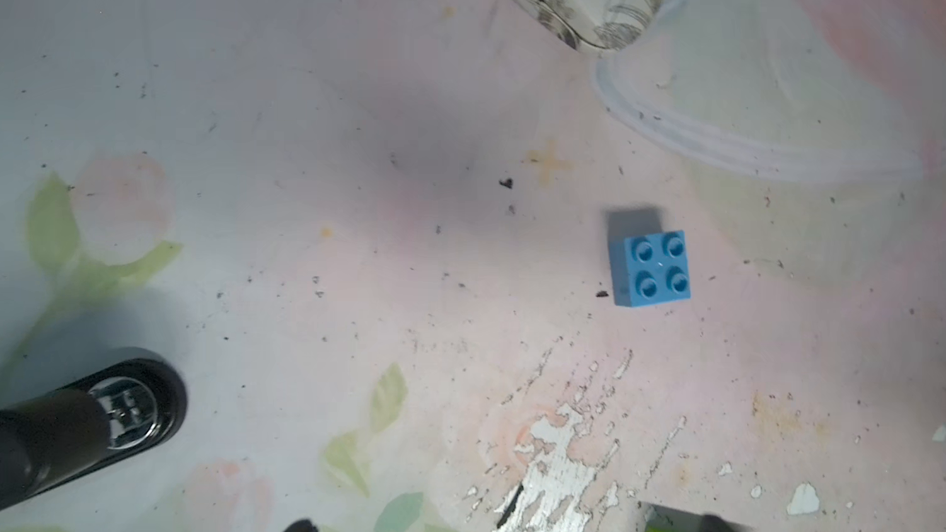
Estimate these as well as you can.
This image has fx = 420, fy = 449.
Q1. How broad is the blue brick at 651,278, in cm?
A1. 3.6 cm

